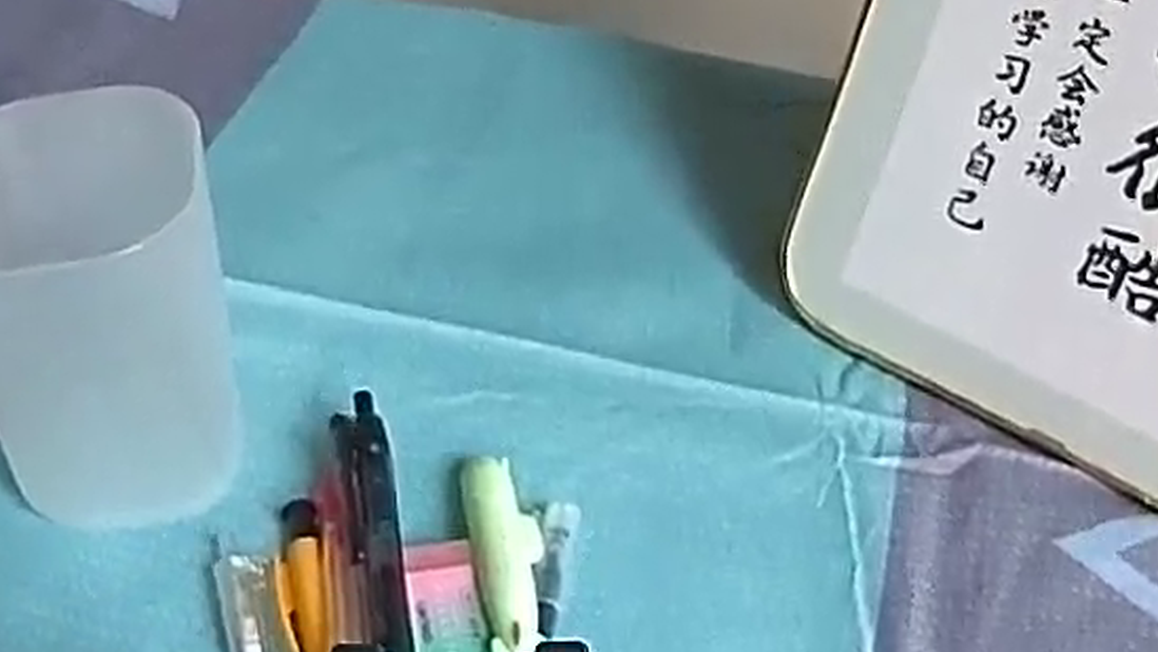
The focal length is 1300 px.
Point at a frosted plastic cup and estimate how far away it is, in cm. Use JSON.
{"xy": [119, 290], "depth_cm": 28.4}
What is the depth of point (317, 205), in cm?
43.9
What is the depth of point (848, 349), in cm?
38.3
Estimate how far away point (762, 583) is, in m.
0.326
